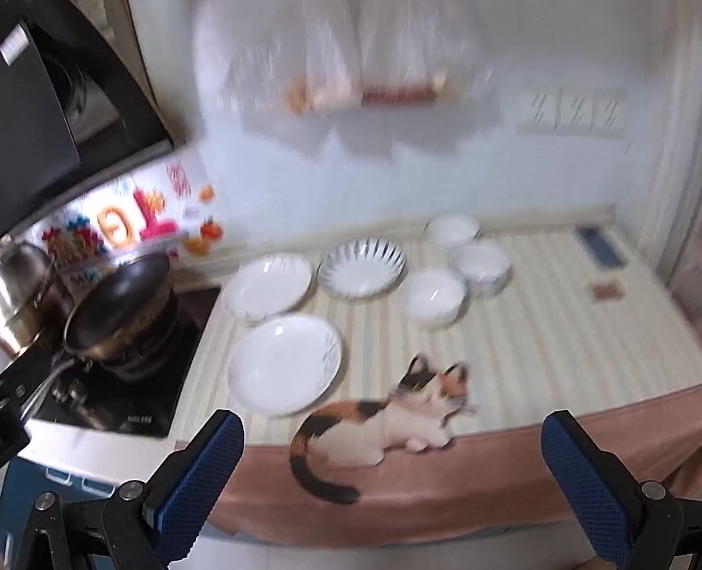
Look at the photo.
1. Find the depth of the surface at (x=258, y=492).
16.9in
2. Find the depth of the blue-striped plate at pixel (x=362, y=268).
29.5in
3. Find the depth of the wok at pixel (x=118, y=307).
27.5in
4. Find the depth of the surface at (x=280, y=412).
20.6in
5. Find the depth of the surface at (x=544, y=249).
27.0in
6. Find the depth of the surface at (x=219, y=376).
23.9in
